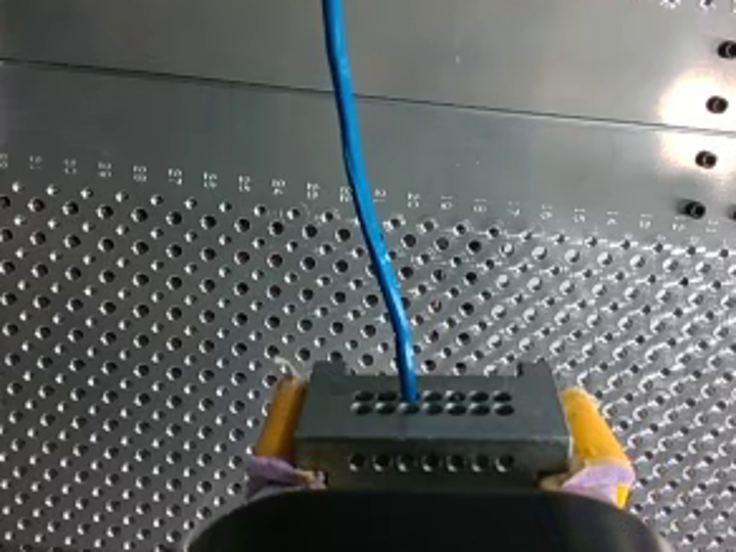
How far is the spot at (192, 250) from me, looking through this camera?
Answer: approximately 46.7 cm
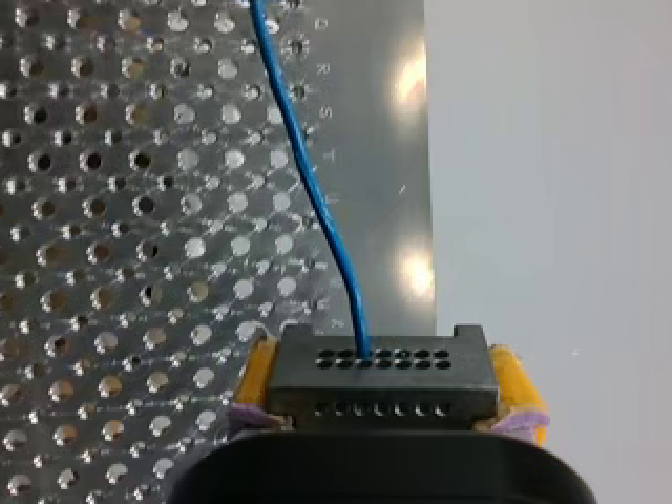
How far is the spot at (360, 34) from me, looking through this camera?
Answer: approximately 29.7 cm
